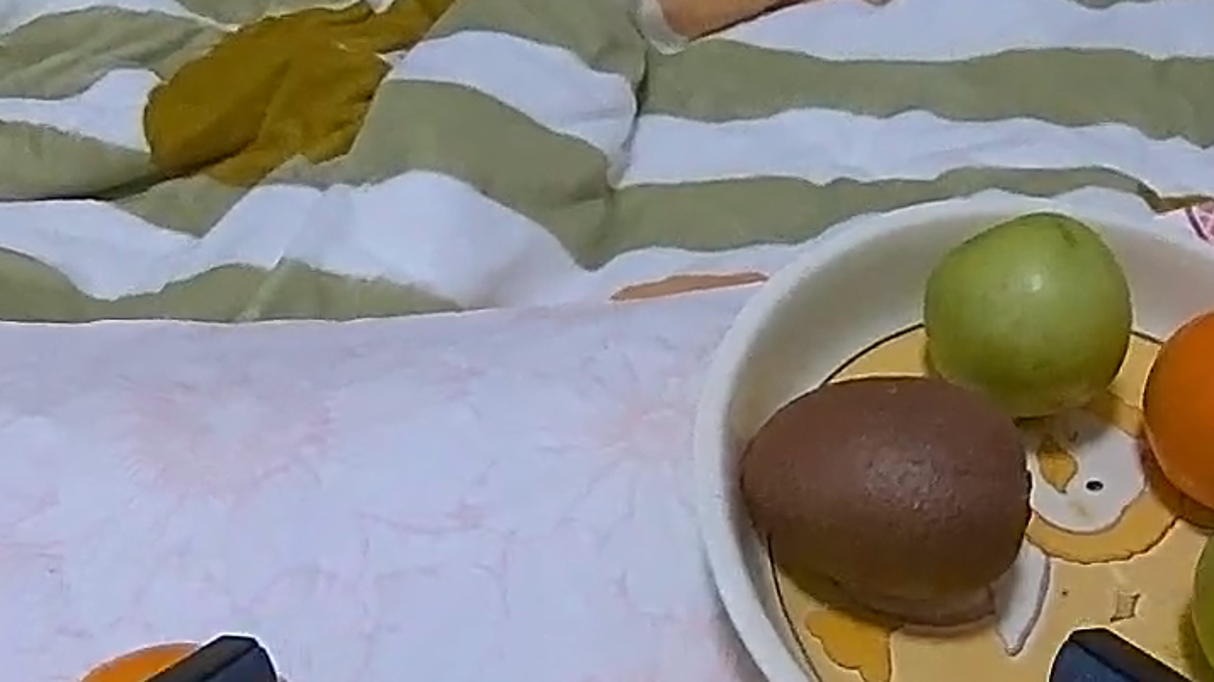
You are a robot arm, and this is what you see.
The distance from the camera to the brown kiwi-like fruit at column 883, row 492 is 26.5 cm.
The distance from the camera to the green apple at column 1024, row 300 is 30.0 cm.
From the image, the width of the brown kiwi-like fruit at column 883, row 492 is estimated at 6.2 cm.
